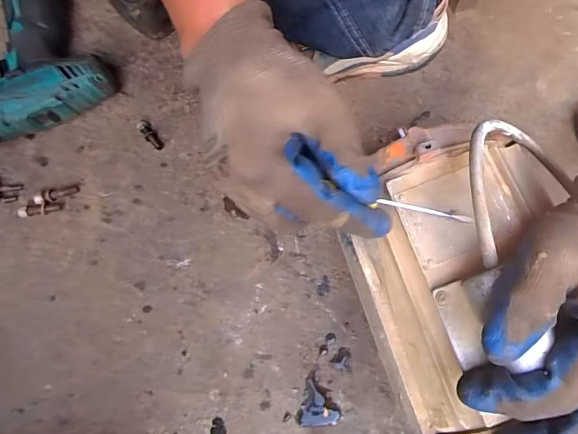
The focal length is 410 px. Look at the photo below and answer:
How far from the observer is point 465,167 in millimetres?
257

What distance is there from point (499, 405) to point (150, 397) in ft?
1.040

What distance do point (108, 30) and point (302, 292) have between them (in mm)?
393

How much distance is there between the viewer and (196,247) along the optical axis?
43.8cm

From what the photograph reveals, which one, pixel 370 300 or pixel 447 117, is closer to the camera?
pixel 370 300

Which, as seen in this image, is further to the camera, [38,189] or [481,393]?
[38,189]

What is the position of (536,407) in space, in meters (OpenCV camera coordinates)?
(0.120, 0.092, 0.187)

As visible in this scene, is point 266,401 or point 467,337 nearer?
point 467,337

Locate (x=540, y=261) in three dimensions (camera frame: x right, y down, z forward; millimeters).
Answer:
(126, 23, 187)

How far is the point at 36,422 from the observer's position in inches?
16.59

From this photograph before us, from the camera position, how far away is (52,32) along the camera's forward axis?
0.489 meters

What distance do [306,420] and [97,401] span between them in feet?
0.613

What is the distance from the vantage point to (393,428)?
37.6cm

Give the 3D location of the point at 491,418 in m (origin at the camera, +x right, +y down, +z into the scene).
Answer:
(0.115, 0.113, 0.223)

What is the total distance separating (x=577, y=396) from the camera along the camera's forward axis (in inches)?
7.07

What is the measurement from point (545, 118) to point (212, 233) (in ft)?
1.284

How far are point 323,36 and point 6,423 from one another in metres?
0.432

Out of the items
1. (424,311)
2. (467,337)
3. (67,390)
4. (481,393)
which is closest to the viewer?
(481,393)

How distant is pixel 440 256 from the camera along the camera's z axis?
24.9cm

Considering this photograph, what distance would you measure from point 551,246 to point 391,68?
314 mm

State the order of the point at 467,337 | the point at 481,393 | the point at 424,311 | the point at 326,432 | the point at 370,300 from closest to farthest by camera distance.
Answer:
the point at 481,393
the point at 467,337
the point at 424,311
the point at 370,300
the point at 326,432

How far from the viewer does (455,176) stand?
0.848 ft

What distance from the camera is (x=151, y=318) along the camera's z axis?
16.88 inches
